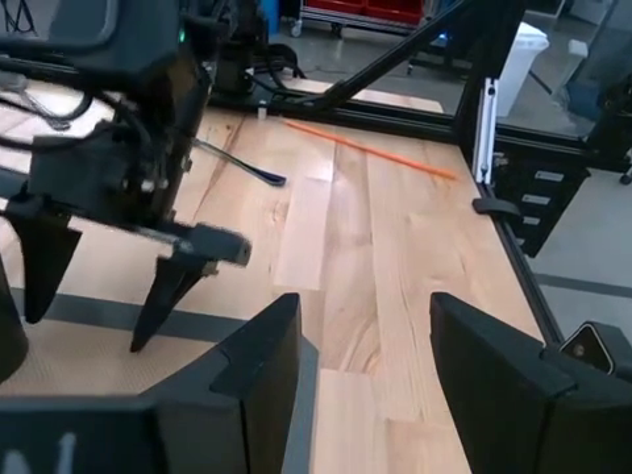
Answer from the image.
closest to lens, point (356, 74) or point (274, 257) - point (274, 257)
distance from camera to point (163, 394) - 6.1 centimeters
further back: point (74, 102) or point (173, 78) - point (74, 102)
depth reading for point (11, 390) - 27.6 centimeters
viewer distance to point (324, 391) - 30.6 centimeters
